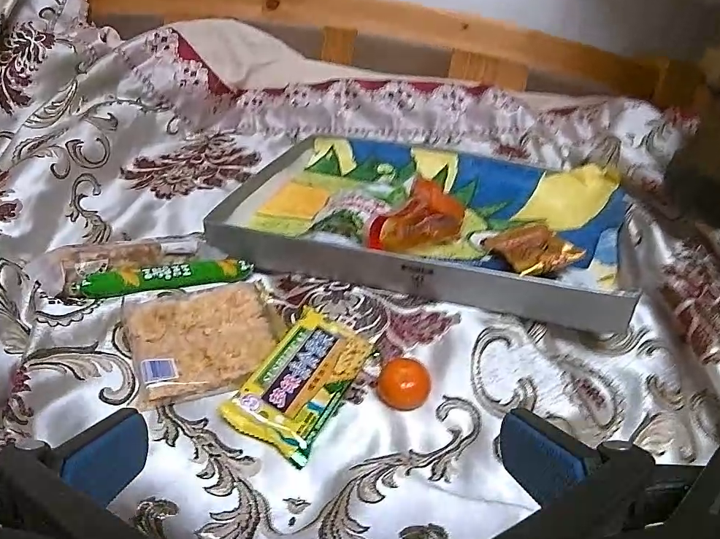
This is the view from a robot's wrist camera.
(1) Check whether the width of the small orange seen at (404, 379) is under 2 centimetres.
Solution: Nope.
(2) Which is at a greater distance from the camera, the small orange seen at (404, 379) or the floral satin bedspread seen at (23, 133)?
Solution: The floral satin bedspread.
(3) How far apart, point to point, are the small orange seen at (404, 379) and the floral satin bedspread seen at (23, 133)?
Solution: About 0.531 metres.
